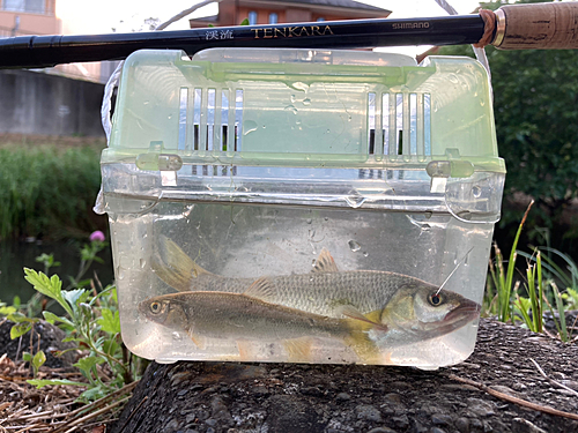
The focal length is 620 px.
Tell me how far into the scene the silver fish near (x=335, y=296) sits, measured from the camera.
Depth: 34.4cm.

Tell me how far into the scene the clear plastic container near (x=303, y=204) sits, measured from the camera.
Depth: 34.7cm.

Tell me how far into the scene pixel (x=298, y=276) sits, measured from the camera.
Depth: 34.7cm.

